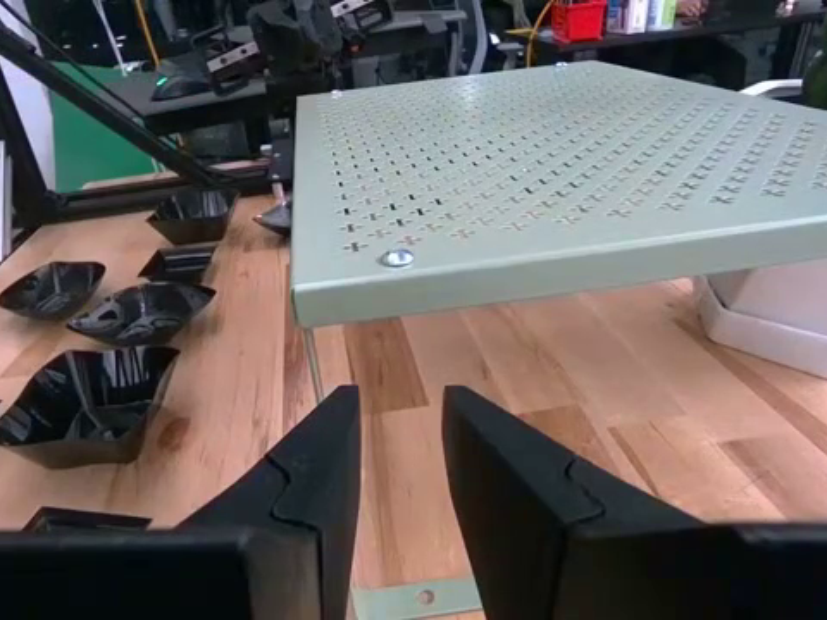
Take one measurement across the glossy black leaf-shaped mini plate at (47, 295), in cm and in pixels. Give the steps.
Physical span ≈ 8.3 cm
Opposite edges: (4, 291), (93, 291)
Span in the image = 93 − 4 = 89 px
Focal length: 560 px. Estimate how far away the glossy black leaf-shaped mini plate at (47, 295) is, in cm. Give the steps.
Distance = focal length × physical span ÷ span in the image = 560 × 8.3 ÷ 89 = 52.2 cm
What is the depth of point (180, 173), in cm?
69.3
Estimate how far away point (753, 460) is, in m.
0.271
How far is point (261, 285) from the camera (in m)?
0.483
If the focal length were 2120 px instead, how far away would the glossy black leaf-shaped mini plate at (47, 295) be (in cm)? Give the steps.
Distance = focal length × physical span ÷ span in the image = 2120 × 8.3 ÷ 89 = 197.7 cm
